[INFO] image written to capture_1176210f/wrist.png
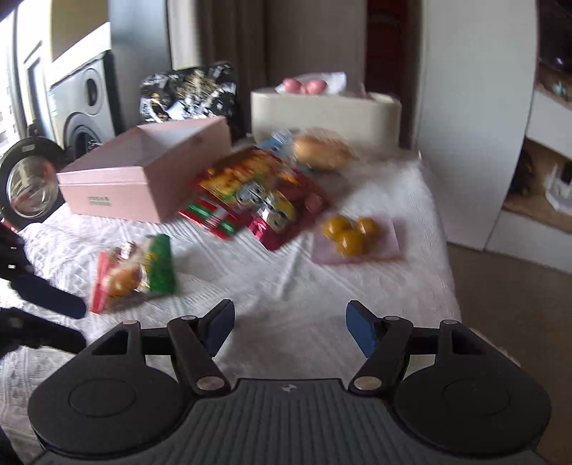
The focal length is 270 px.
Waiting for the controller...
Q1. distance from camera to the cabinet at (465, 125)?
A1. 73.1 cm

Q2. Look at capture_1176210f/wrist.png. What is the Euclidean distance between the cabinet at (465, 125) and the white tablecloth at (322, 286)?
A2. 92.1 cm

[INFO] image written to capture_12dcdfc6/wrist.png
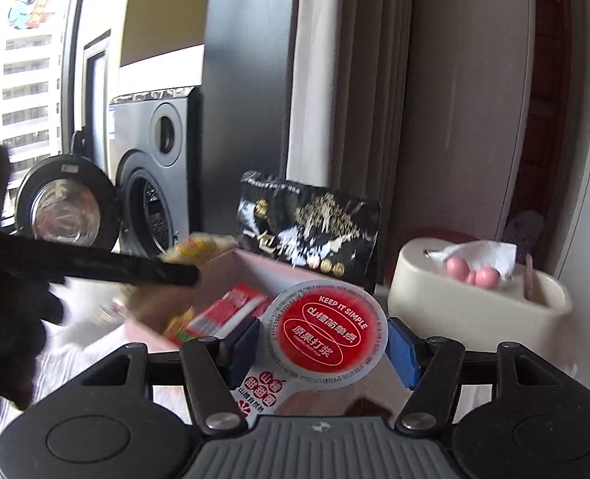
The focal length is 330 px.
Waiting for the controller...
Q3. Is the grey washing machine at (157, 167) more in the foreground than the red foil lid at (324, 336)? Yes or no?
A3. no

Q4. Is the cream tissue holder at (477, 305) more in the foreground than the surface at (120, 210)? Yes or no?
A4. yes

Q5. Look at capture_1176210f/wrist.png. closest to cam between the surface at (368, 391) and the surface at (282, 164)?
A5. the surface at (368, 391)

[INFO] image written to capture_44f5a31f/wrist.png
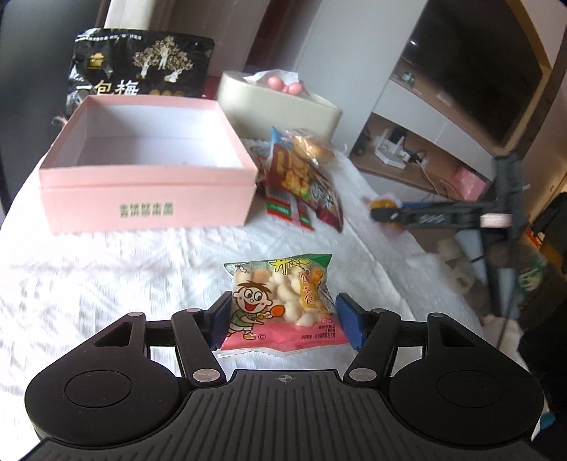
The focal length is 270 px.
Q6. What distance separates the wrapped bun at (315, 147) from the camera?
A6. 37.1 cm

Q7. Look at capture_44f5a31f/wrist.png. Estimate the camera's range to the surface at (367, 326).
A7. 10.0 cm

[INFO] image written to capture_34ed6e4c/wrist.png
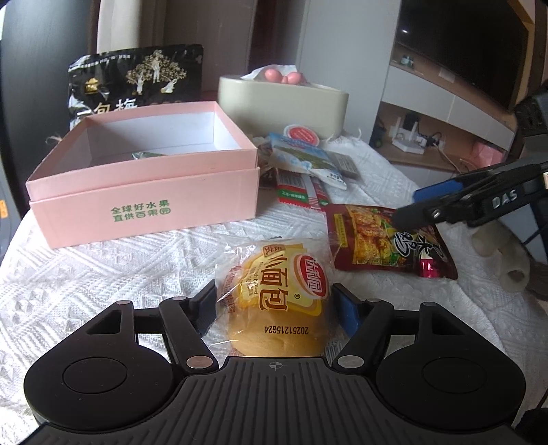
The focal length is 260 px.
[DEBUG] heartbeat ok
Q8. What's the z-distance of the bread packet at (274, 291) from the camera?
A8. 11.2 cm

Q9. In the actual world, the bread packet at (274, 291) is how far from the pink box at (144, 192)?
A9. 12.8 cm

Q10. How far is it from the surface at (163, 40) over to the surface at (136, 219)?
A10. 71.6 cm

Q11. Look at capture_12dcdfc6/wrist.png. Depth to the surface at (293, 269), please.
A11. 41.4 cm

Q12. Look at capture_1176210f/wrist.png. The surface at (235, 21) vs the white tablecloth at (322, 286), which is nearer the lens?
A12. the white tablecloth at (322, 286)

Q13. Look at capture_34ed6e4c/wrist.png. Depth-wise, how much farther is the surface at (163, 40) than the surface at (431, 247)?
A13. 37.6 cm

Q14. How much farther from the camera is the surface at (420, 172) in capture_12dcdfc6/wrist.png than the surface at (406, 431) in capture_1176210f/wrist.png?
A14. 73.3 cm

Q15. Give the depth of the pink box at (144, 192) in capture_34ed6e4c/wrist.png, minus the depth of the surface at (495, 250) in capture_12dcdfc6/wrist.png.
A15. -19.1 cm

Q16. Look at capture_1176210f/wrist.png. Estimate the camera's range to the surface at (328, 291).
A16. 19.1 cm

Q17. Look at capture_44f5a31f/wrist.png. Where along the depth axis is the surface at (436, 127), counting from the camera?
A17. 129.5 cm

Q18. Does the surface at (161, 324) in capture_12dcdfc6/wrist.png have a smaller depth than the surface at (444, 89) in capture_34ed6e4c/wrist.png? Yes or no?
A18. yes

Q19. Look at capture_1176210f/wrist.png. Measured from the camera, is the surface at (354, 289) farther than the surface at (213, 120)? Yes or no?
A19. no

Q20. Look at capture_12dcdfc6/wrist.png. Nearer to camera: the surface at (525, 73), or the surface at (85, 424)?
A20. the surface at (85, 424)

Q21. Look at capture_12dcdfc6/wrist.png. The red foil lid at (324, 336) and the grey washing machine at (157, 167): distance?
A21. 96.2 cm

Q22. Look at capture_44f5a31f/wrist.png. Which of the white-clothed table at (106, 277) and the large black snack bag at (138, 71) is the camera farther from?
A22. the large black snack bag

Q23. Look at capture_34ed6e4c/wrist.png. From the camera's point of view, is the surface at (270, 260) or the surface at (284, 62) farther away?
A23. the surface at (284, 62)

